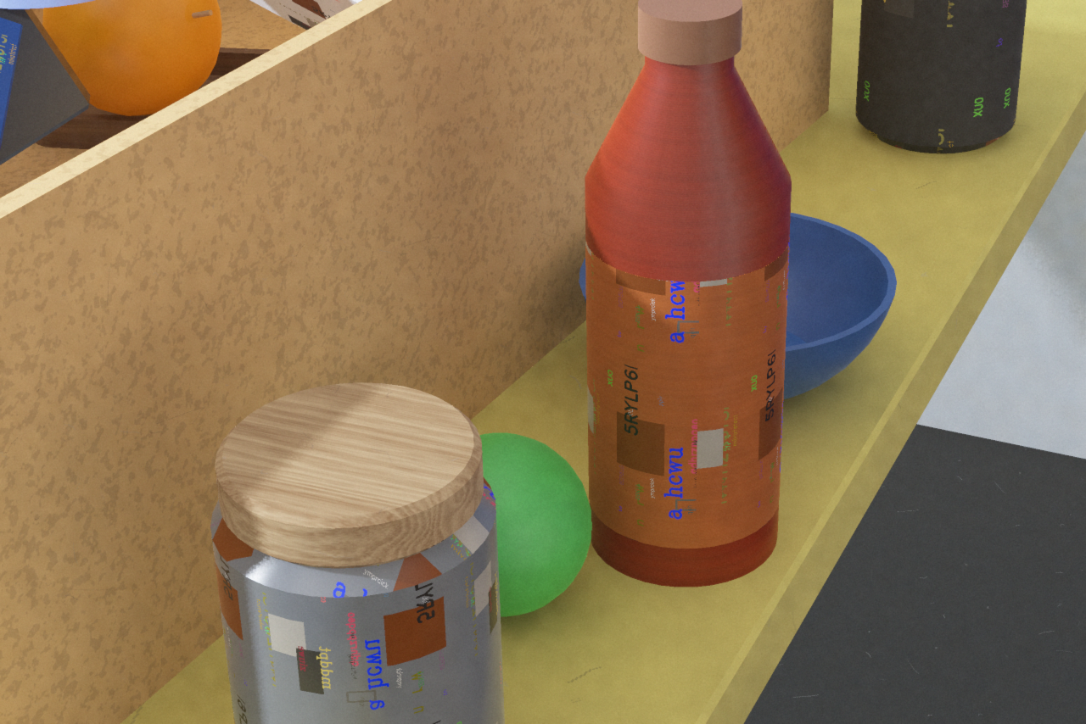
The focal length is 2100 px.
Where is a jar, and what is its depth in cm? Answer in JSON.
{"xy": [358, 561], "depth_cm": 50.1}
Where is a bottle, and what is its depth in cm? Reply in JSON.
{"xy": [686, 310], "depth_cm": 61.8}
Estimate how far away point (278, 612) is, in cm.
50.9
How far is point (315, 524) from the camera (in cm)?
49.6
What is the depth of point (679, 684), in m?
0.625
